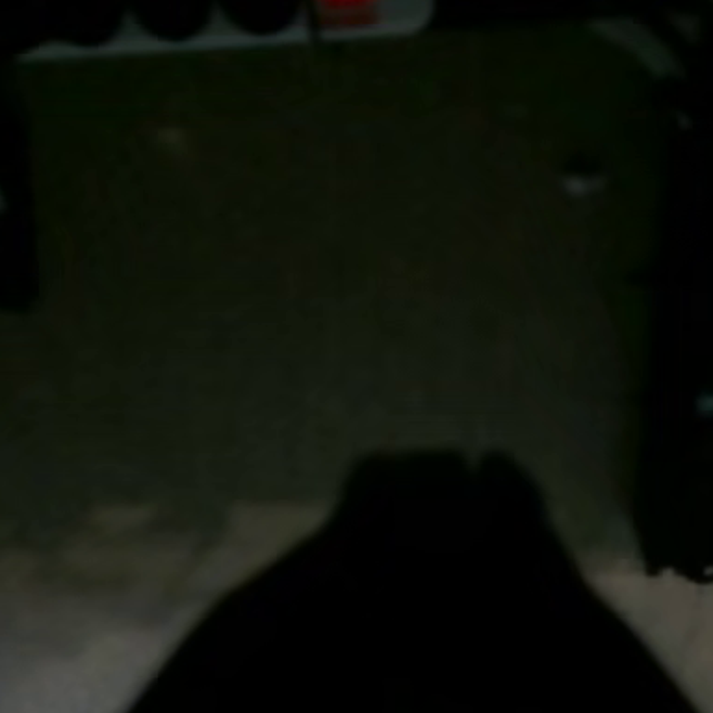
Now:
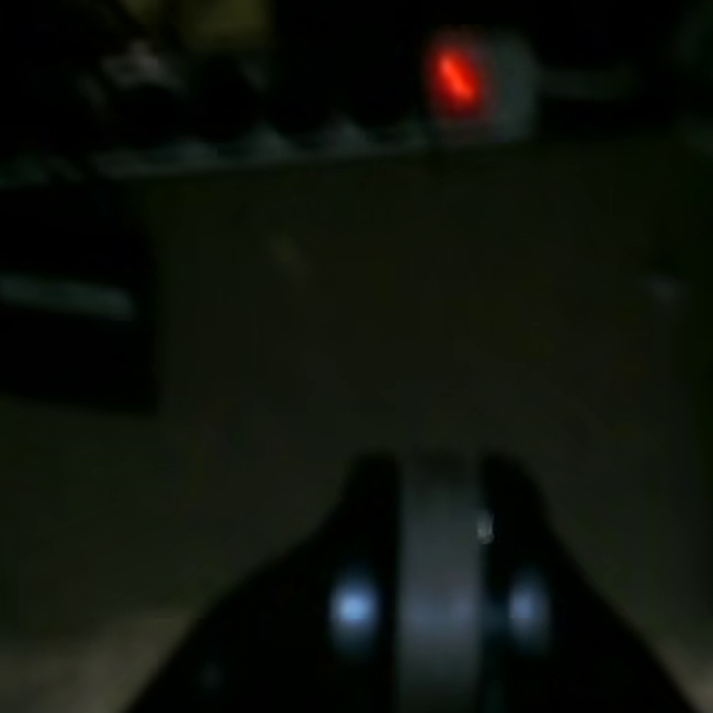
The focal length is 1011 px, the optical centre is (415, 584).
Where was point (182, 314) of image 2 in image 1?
[60, 201]
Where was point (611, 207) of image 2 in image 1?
[521, 97]
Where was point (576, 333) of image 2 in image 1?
[483, 232]
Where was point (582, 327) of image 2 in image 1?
[489, 226]
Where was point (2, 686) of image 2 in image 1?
out of view
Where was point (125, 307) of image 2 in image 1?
out of view
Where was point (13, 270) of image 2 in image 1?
out of view
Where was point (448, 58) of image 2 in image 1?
out of view
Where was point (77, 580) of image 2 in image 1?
out of view
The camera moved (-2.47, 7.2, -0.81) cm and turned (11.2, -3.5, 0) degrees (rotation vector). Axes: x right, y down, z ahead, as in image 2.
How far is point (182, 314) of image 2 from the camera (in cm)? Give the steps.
Match in image 1: (60, 201)
Lens distortion: small
With the camera's turn undone = (60, 201) rotated by (-11.2, 3.5, 0) degrees = (144, 419)
Shift in y = 419 − 314 = 105 px
Pixels from centre = 419 − 584 = -165 px
Depth = (focal length × move down − pixels from centre × move ahead) / shift = (1011 × 7.2 − (-165) × (-0.81)) / 105 = (7279.2 − 133.65) / 105 = 7145.55 / 105 = 68.1 cm
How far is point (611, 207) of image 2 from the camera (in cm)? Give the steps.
Match in image 1: (521, 97)
Lens distortion: small
With the camera's turn undone = (521, 97) rotated by (-11.2, 3.5, 0) degrees = (574, 319)
Shift in y = 319 − 207 = 112 px
Pixels from centre = 319 − 584 = -265 px
Depth = (focal length × move down − pixels from centre × move ahead) / shift = (1011 × 7.2 − (-265) × (-0.81)) / 112 = (7279.2 − 214.65) / 112 = 7064.55 / 112 = 63.1 cm
